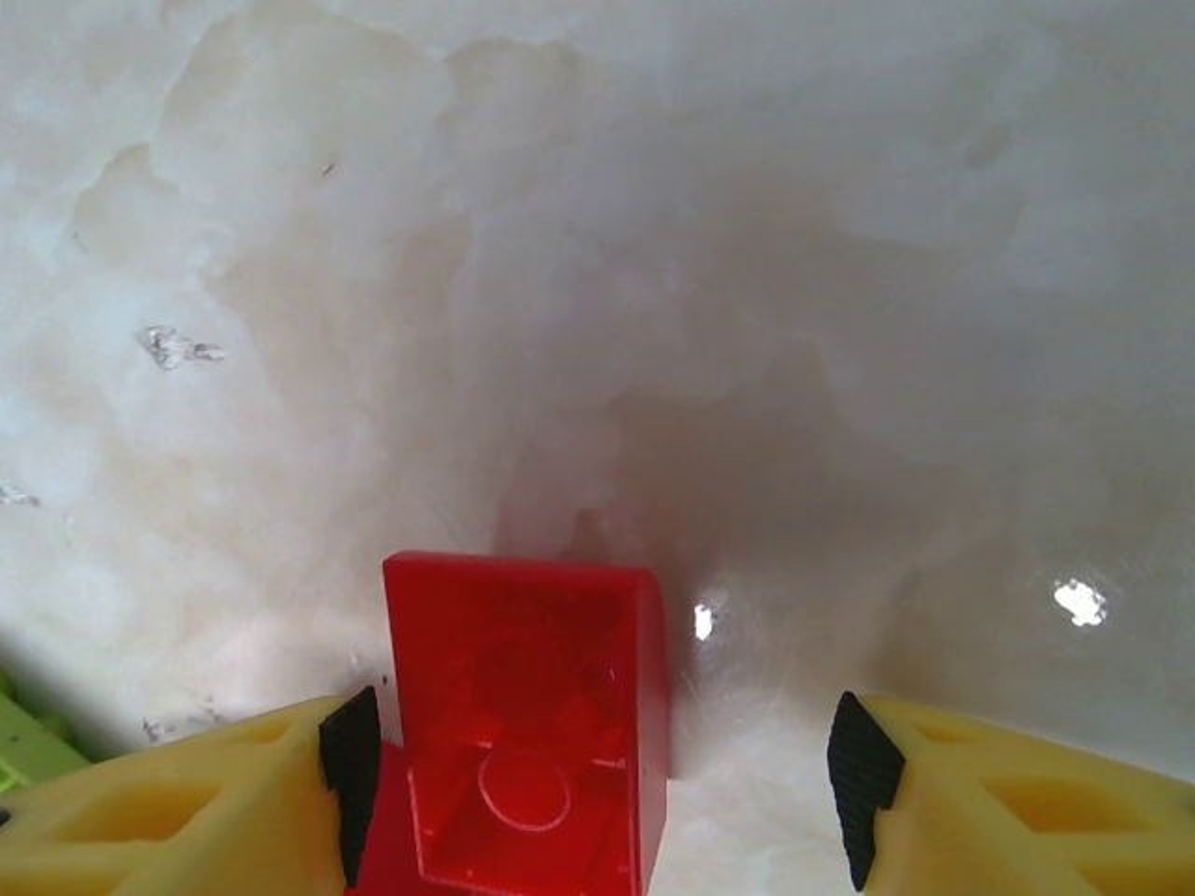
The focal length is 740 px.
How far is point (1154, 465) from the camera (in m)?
0.086
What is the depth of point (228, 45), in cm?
10.3
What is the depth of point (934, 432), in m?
0.091
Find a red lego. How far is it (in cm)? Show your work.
Pixel: (523, 728)
Opposite edges: (402, 724), (667, 724)
Size in pixels = 667 − 402 = 265 px
True size ≈ 3.7 cm
Distance from the camera = focal length × true size / size in pixels = 740 × 3.7 / 265 = 10.3 cm
